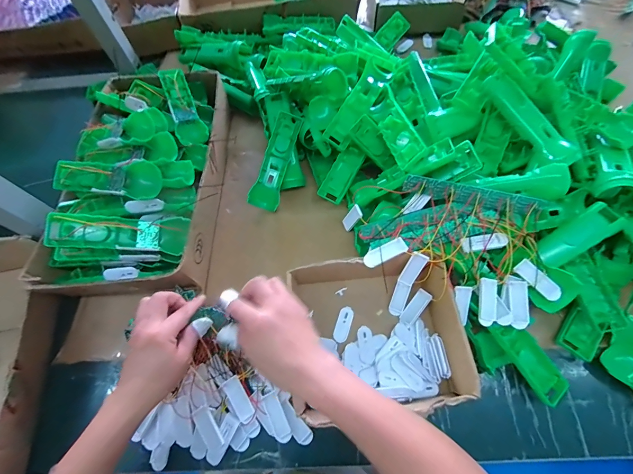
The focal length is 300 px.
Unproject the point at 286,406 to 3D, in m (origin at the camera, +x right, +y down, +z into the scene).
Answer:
(-0.038, 0.214, 0.377)

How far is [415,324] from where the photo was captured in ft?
1.335

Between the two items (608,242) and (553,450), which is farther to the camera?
(608,242)

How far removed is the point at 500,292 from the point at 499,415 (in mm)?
153

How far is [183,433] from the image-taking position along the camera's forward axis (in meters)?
0.370

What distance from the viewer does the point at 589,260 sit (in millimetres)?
399

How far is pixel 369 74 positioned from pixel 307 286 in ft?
1.183

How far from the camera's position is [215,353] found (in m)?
0.397

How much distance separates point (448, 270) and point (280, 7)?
2.312ft

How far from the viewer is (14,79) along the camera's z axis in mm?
749

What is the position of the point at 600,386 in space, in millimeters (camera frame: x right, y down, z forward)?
(363, 191, 382)

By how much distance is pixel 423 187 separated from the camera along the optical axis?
394 millimetres

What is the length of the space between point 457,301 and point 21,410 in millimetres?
558

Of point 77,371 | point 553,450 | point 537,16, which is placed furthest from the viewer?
point 537,16

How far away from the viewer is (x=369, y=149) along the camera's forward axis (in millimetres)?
465

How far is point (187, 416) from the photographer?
368 mm

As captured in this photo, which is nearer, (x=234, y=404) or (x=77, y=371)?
(x=234, y=404)

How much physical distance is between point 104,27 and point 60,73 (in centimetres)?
26.2

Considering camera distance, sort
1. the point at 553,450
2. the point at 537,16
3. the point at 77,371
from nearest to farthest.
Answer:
the point at 553,450
the point at 77,371
the point at 537,16

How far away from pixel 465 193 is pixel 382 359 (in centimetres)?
24.3

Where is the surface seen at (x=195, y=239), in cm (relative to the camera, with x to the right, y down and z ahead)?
(-17.1, 0.4, 42.2)

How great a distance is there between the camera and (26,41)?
712 millimetres

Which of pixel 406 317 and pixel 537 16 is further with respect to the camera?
pixel 537 16
